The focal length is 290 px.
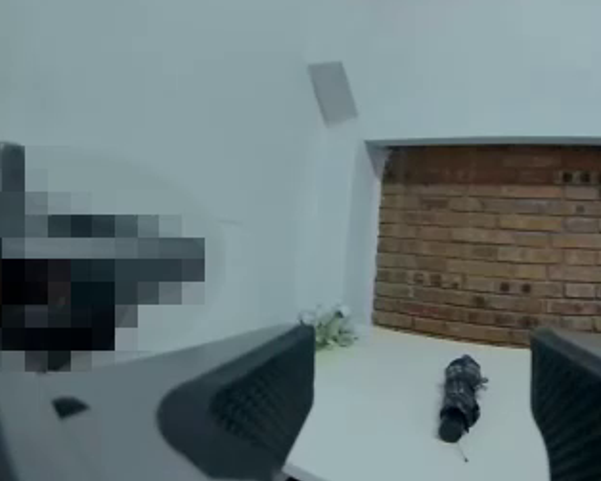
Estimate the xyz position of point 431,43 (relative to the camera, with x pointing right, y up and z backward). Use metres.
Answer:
(0.447, 0.753, -0.852)

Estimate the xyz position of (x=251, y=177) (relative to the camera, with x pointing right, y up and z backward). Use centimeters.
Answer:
(-14.4, 17.7, -85.6)

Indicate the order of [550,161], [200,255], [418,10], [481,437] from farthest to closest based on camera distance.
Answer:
[418,10]
[550,161]
[481,437]
[200,255]

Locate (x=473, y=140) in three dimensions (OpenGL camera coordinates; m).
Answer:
(0.569, 0.334, -0.807)

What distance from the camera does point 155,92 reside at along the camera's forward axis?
60.4 cm

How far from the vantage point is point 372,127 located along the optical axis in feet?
3.290

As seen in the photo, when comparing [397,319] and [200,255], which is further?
[397,319]

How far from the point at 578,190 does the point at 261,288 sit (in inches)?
44.23

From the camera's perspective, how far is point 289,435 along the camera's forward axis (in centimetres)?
9.1

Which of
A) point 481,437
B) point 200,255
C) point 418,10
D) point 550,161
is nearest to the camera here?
point 200,255

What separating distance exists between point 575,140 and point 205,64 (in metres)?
1.124

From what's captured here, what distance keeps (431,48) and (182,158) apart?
923mm

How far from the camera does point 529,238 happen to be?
2.573 ft

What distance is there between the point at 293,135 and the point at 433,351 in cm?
80.5

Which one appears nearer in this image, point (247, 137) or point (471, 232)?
point (247, 137)

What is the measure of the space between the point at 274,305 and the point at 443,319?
59.9 cm

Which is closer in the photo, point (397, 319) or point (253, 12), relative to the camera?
point (253, 12)

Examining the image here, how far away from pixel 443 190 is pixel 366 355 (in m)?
0.658

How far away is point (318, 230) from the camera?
41.97 inches

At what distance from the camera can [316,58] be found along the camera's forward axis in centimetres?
91.3

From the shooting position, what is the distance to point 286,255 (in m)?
1.008

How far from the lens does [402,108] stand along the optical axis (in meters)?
0.929

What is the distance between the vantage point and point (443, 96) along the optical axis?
32.82 inches
